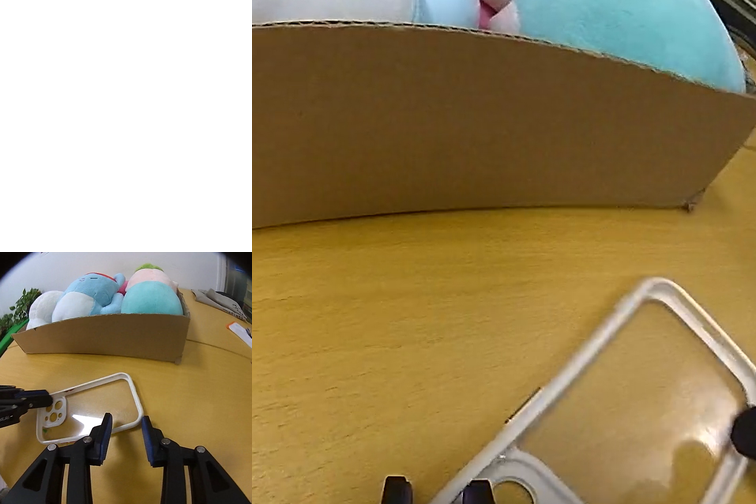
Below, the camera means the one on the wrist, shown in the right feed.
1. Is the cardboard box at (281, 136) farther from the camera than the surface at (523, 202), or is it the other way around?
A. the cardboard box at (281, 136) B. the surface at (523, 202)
B.
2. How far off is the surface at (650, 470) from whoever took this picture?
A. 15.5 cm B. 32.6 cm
A.
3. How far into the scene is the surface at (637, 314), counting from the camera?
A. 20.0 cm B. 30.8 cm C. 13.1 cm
A.
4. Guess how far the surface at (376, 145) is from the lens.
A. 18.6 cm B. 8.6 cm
A.
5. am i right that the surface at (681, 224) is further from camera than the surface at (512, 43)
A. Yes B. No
A.
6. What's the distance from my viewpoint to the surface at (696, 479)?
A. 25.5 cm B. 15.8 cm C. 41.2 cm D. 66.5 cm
B.
